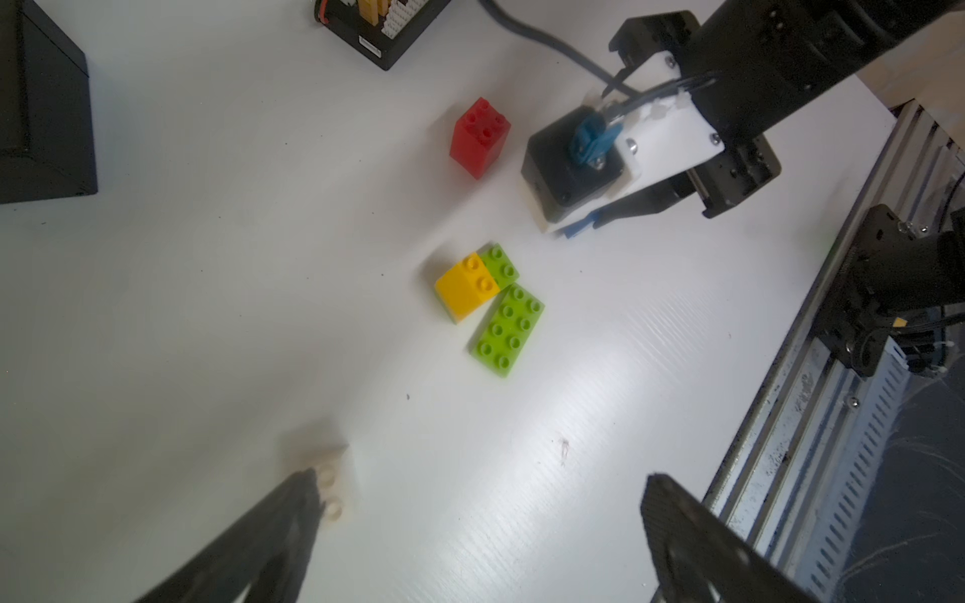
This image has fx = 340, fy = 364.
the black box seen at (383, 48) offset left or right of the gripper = 3 in left
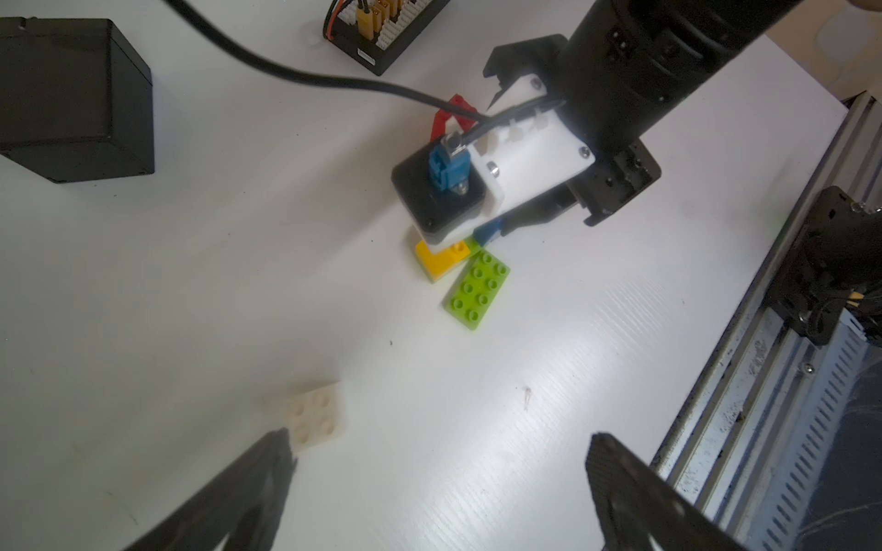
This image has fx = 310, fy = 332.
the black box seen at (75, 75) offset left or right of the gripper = 10 in left
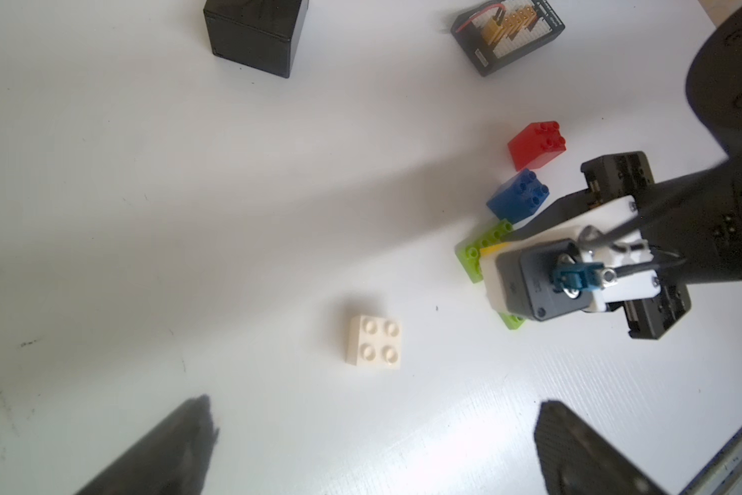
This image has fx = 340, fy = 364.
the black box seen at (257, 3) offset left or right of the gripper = 4 in left
